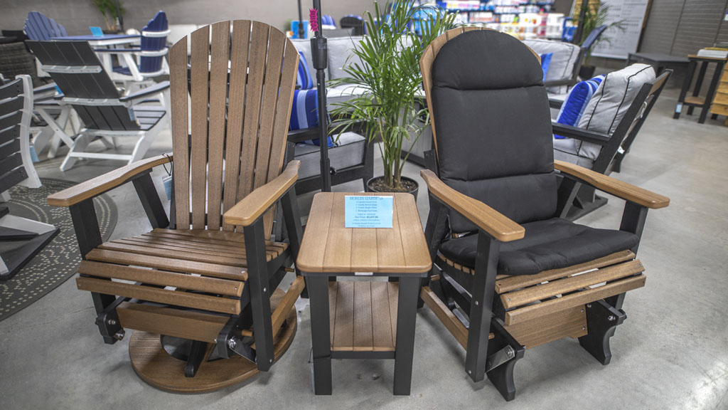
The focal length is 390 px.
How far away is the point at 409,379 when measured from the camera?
1.31 m

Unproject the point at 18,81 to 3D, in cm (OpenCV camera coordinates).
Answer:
(-179, -64, 203)

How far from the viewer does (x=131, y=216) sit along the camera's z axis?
8.55ft

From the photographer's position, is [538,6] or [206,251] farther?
[538,6]

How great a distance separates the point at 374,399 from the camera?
1.33 m

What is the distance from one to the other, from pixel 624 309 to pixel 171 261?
6.21 ft

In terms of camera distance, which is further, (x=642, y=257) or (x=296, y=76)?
(x=642, y=257)

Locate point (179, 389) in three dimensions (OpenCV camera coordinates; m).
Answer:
(-0.63, 0.63, 1.34)

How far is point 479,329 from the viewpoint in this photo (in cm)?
122

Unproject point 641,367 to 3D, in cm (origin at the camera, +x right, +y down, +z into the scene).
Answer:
(104, 61, 146)

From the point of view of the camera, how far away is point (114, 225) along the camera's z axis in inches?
97.5

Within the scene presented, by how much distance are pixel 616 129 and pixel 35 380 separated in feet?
9.21

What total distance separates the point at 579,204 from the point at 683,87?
364cm

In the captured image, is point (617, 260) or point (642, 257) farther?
point (642, 257)

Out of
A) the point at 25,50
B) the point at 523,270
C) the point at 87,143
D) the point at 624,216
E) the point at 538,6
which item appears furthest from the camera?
the point at 538,6

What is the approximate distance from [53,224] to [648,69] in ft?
12.2

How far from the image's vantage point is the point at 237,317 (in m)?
1.28

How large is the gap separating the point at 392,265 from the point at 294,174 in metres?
0.59

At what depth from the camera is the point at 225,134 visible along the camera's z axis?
168 centimetres

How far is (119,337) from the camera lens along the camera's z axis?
137cm

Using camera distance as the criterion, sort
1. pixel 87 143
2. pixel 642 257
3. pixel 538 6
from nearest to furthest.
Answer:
pixel 642 257
pixel 87 143
pixel 538 6

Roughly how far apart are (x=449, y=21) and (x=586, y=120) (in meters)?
0.99

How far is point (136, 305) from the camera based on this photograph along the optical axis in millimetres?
1315
